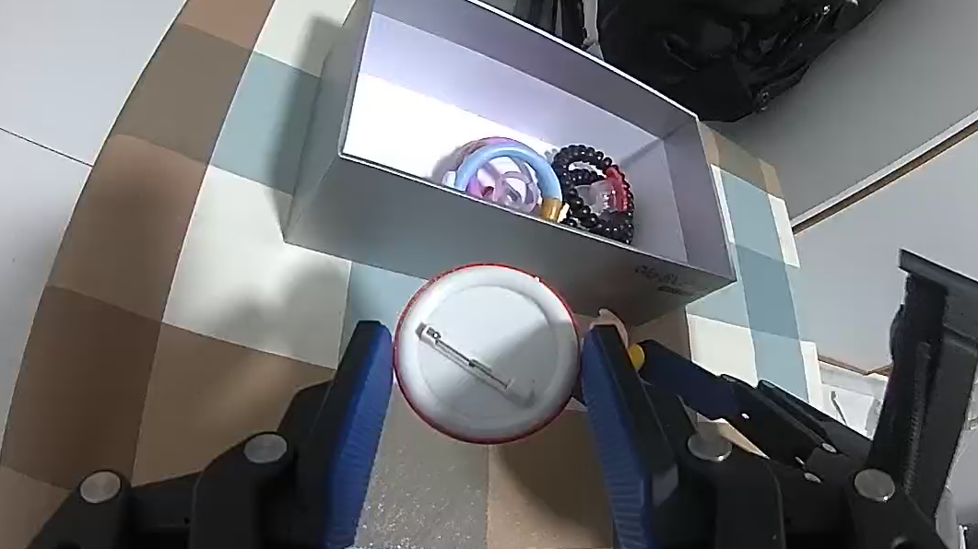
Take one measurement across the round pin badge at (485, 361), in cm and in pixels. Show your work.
True size ≈ 4.1 cm
Endpoints: (483, 442), (489, 264)
Apparent size = sqrt((489 - 483)^2 + (442 - 264)^2) = 178 px
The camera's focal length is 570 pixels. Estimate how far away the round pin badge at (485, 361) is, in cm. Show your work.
Distance = focal length * true size / apparent size = 570 * 4.1 / 178 = 13.1 cm
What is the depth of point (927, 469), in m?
0.108
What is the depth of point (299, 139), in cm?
22.4
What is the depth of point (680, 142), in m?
0.289
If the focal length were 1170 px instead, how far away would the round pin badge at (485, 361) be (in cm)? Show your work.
Distance = focal length * true size / apparent size = 1170 * 4.1 / 178 = 26.9 cm
